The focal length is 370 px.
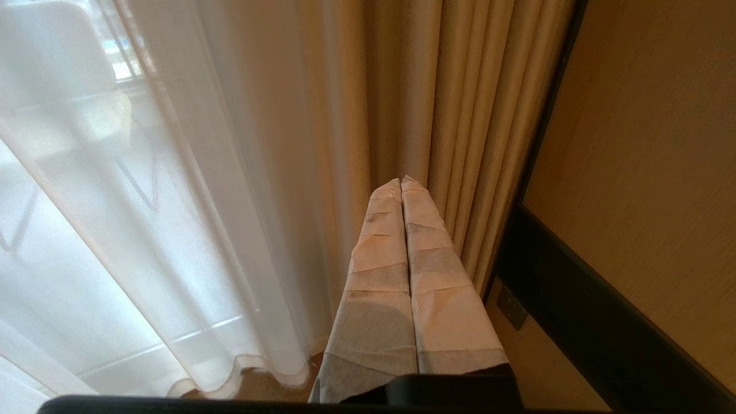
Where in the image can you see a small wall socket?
(511,307)

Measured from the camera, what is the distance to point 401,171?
1.866ft

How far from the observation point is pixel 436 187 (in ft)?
1.860

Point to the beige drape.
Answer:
[403,86]
